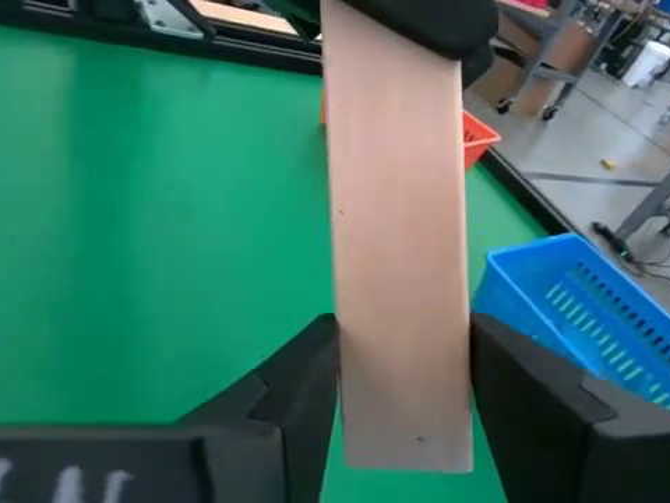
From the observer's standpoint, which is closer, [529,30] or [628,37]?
[529,30]

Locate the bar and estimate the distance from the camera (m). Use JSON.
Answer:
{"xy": [399, 239], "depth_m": 0.096}

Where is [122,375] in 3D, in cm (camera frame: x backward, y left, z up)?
(-20.4, 9.5, -5.5)

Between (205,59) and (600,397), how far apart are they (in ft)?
1.601

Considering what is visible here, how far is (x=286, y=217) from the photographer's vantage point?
0.323 meters

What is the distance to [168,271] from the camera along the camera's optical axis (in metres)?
0.255

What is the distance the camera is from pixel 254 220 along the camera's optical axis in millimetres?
310

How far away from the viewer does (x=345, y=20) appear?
9.6 cm

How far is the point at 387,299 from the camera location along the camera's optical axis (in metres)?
0.098

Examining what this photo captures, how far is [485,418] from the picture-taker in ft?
0.295

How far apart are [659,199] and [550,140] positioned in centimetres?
116.7

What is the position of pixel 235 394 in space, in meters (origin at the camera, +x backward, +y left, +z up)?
(-0.066, 0.014, -0.021)

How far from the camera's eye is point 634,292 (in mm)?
298

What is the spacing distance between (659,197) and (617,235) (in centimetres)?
29.2

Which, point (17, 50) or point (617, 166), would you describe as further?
point (617, 166)

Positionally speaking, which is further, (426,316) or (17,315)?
(17,315)

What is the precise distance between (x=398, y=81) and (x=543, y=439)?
0.072 metres

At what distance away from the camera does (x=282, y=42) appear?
531 mm
